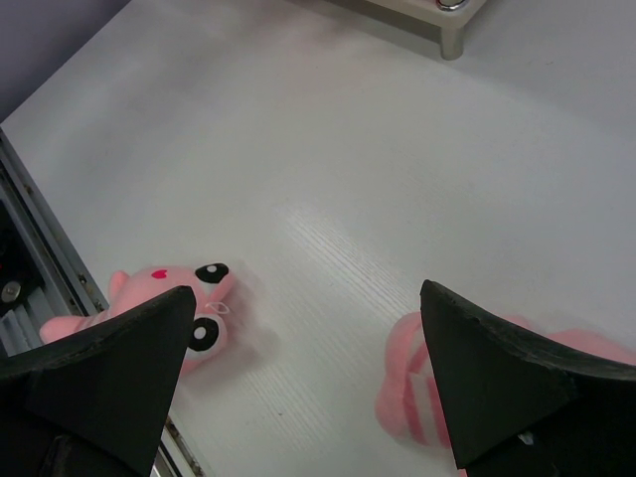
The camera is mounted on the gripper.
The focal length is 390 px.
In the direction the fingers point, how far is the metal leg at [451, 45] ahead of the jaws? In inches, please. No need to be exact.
13

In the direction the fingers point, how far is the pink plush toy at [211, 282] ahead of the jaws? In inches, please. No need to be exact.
5

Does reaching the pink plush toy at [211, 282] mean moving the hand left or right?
left

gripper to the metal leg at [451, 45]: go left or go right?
right

